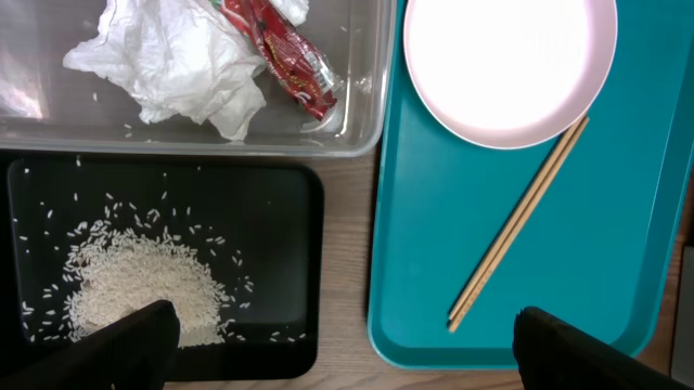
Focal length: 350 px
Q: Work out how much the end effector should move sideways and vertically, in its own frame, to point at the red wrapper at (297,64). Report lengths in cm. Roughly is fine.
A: The gripper should go 4 cm to the left and 4 cm up.
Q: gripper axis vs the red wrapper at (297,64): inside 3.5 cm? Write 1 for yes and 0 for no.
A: 0
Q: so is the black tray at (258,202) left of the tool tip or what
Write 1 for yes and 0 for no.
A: 1
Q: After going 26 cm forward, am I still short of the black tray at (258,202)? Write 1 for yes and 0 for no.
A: 0
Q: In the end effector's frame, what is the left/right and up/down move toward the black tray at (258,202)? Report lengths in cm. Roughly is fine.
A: The sideways and vertical offset from the gripper's axis to the black tray at (258,202) is 8 cm to the left and 7 cm down.
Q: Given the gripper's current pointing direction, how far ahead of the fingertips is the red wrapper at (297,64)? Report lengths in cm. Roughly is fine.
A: Close to 21 cm.
